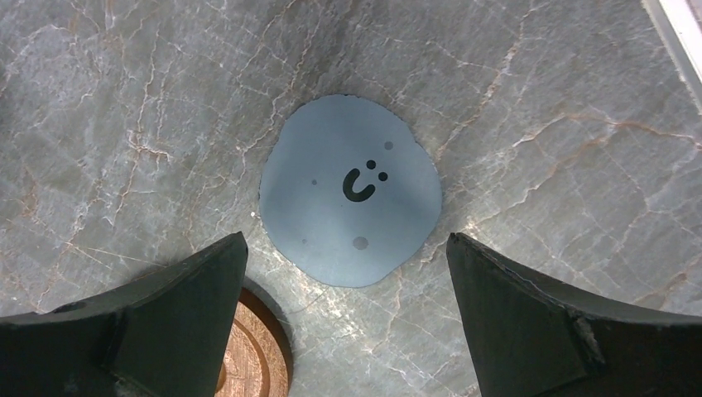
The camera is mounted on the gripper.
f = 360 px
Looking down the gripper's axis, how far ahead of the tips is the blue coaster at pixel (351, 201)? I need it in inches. 0.9in
